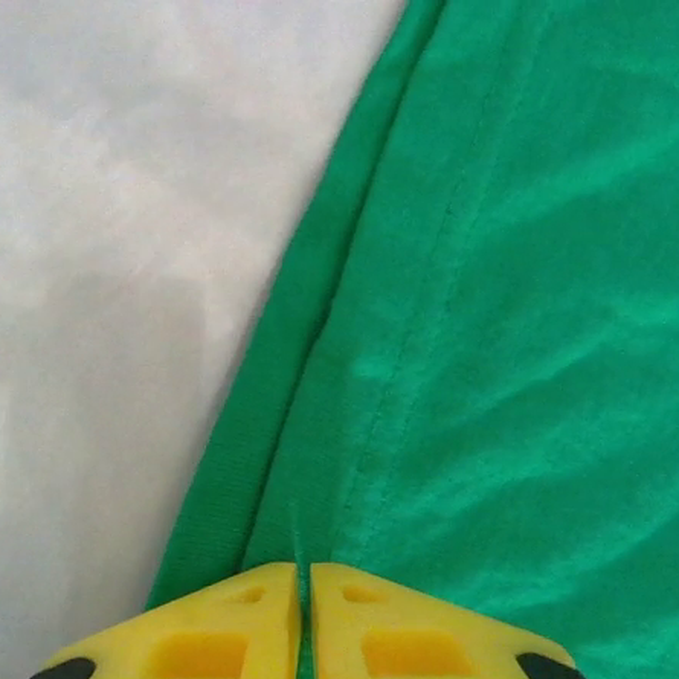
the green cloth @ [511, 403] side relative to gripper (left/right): Right.
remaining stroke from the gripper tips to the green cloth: 0.025 m.
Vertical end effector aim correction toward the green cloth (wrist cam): Up.
